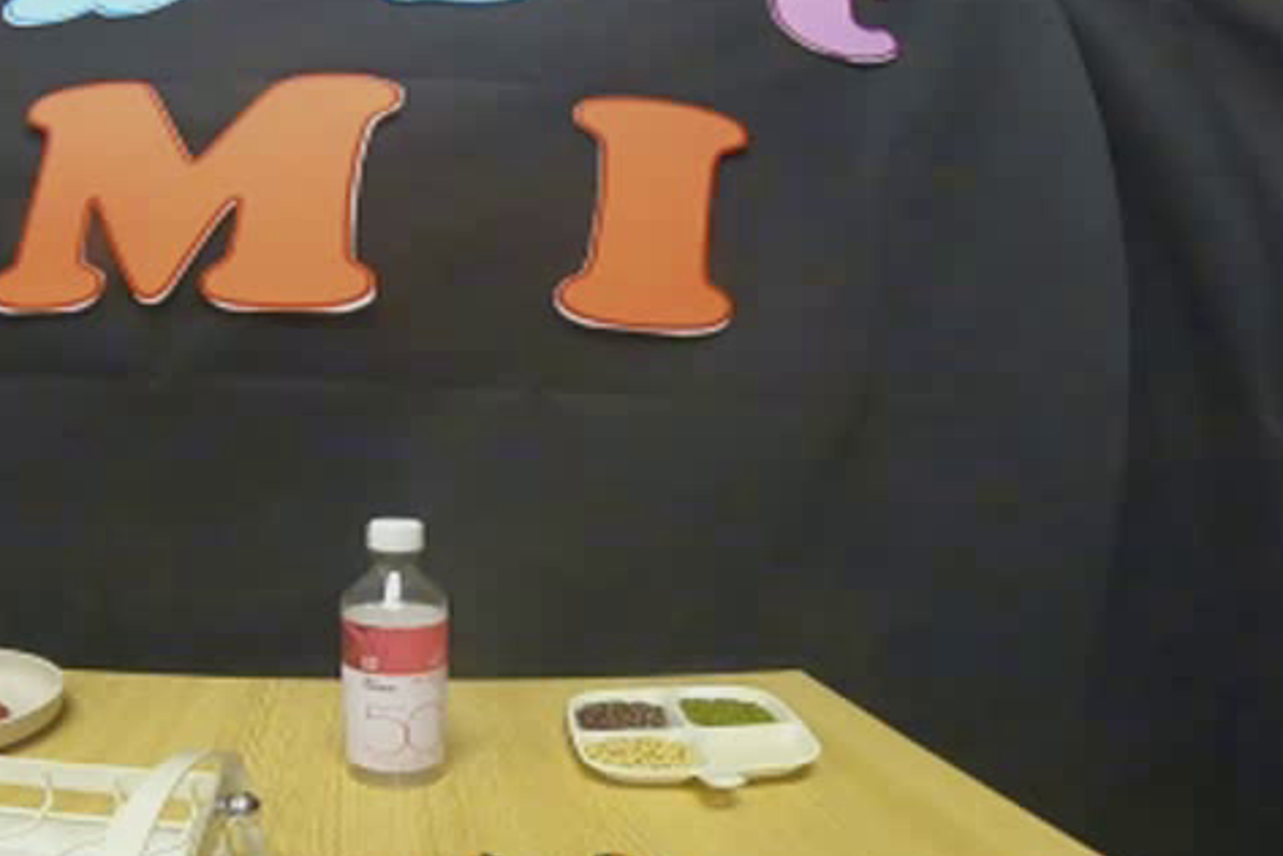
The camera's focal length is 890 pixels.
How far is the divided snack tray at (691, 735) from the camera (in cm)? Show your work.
Actual size ~ 16.5 cm
Edge pixels: (569, 737), (816, 737)
Size in the image = 816 - 569 = 247 px
Depth = focal length * actual size / size in the image = 890 * 16.5 / 247 = 59.5 cm
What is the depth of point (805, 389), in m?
0.755
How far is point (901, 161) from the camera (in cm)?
74.4
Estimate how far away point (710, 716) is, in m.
0.597
